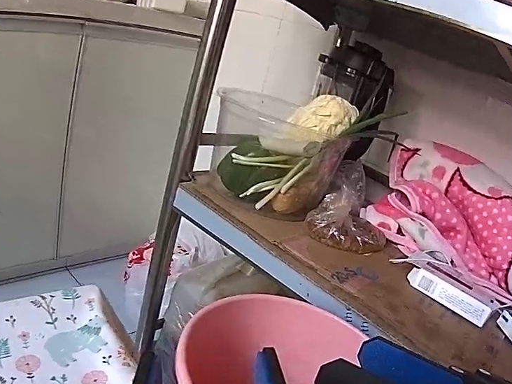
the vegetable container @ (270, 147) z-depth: 23.4 in.
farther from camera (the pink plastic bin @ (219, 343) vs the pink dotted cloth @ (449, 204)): The pink dotted cloth.
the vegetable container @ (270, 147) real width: 7.6 in.
